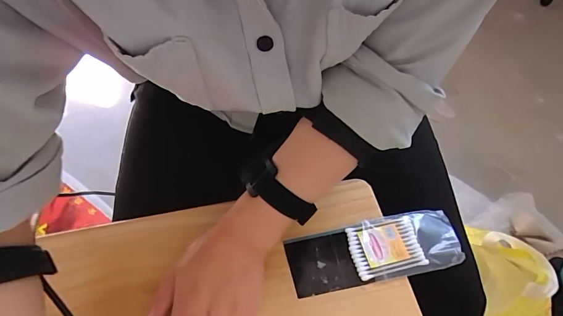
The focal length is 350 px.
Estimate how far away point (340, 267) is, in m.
0.364
